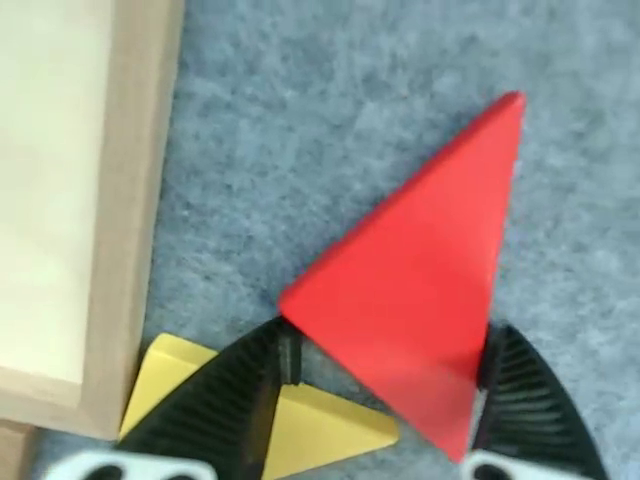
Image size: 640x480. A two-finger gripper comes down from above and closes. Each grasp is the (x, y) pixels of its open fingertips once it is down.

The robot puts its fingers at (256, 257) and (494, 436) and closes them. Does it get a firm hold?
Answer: Yes

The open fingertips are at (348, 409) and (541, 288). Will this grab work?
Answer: No

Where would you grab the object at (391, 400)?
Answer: [[335, 182], [487, 441]]

